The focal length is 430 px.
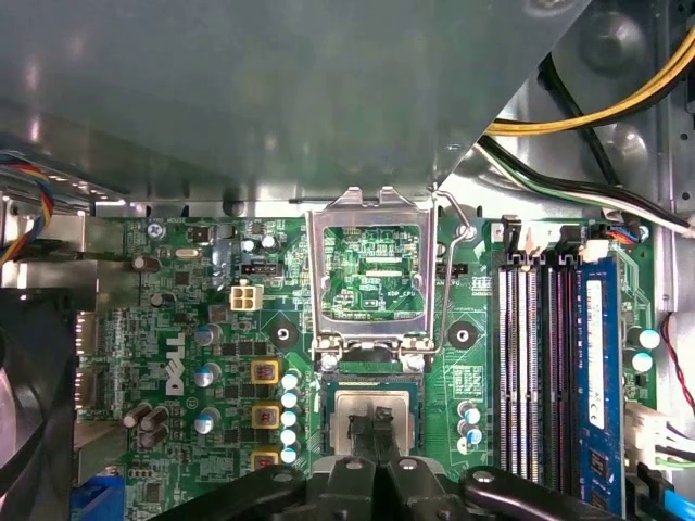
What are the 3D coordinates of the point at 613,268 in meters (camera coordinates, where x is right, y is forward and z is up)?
(0.096, 0.153, -0.001)

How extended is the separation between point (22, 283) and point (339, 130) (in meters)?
0.132

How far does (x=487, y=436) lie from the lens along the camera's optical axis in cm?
17.8

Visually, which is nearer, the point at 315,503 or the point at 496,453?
the point at 315,503

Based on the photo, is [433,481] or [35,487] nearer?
[433,481]

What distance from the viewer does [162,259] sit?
0.612 ft

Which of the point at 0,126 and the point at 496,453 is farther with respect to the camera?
the point at 496,453

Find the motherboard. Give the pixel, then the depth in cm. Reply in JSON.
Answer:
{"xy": [175, 327], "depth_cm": 18.4}

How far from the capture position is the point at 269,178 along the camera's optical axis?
0.155 metres

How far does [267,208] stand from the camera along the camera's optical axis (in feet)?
0.632

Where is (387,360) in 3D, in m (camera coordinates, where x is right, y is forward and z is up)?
(0.016, 0.179, -0.040)

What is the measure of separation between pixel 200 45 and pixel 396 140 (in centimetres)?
5.8

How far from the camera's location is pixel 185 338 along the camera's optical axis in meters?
0.184

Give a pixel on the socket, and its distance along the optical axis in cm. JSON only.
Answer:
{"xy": [327, 424], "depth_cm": 17.6}

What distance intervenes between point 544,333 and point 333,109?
13.4cm

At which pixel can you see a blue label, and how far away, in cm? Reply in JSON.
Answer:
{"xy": [597, 370], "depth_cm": 15.7}

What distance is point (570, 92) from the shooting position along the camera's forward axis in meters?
0.194

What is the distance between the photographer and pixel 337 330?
0.590ft

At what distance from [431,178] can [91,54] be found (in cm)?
11.0

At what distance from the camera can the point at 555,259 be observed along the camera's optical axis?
17.0 cm
